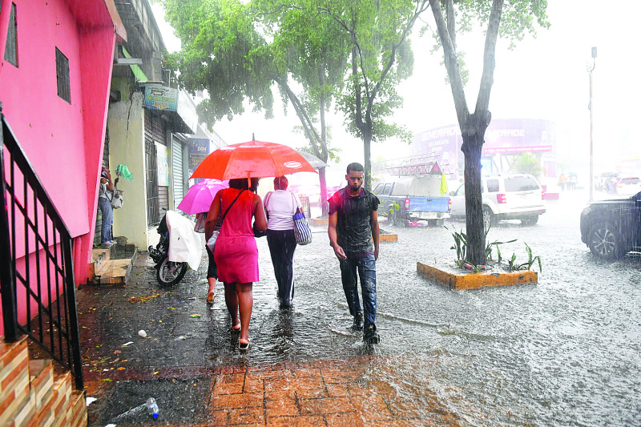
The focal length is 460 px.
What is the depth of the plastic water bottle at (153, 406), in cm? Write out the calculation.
Opposite edges: (151, 397), (156, 418)
Physical span ≈ 15.5 cm
Span in the image = √((156 − 151)² + (418 − 397)²) = 22 px
Distance = focal length × physical span ÷ span in the image = 460 × 15.5 ÷ 22 = 324.1 cm
